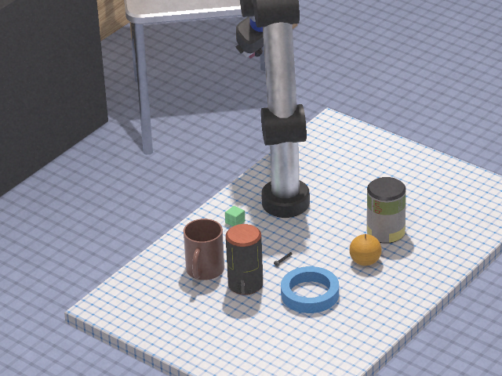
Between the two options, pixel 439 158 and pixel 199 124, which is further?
pixel 199 124

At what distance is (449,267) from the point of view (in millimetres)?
3527

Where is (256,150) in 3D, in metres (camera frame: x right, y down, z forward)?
(0.017, -0.108, 5.299)

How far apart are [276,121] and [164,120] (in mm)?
1906

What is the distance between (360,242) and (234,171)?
1.730 meters

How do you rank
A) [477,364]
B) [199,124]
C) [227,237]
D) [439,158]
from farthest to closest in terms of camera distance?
[199,124]
[477,364]
[439,158]
[227,237]

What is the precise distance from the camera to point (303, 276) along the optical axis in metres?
3.497

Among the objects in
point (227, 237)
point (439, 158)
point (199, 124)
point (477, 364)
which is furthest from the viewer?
point (199, 124)

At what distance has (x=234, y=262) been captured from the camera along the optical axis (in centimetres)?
343.7

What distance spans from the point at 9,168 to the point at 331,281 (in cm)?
187.5

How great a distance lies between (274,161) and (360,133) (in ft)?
1.102

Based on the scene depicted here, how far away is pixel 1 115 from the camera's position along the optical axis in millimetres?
5033

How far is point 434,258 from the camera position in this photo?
3551mm

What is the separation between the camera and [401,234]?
359.3 cm

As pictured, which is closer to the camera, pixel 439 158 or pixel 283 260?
pixel 283 260

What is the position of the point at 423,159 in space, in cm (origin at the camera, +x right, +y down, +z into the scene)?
(35.0, -5.8, 381.2)

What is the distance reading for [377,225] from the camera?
140.46 inches

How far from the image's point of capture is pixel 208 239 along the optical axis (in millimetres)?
3552

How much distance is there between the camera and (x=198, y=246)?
11.399 feet

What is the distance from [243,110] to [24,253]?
34.14 inches

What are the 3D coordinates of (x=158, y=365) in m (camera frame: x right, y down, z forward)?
(-0.165, 0.318, 3.353)

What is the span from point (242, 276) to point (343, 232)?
273 millimetres
